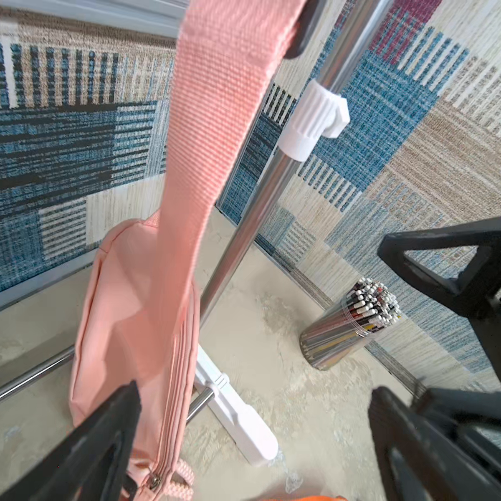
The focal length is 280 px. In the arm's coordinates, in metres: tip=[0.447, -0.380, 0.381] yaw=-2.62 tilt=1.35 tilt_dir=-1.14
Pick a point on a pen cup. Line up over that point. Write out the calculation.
Pen cup: at (351, 330)
Where the gripper would land: below the image
Offset right in the image ≈ 0.269 m
Offset up in the image ≈ 0.232 m
Image right, in the arm's axes = (cos(yaw), sin(yaw)) = (cos(-2.62), sin(-2.62)) = (-0.867, -0.498)
Image up, in the arm's axes = (-sin(yaw), cos(yaw)) = (0.498, -0.867)
Move = offset right * image right + offset up * image up = 0.269 * (-0.867, -0.498) + 0.232 * (0.498, -0.867) = (-0.118, -0.335) m
Target = tip + move = (0.447, -0.380) + (-0.118, -0.335) = (0.329, -0.715) m
Distance to move = sqrt((-0.118)^2 + (-0.335)^2) = 0.355 m
Lined up before the move (within 0.02 m)? 0.355 >= 0.02, so no
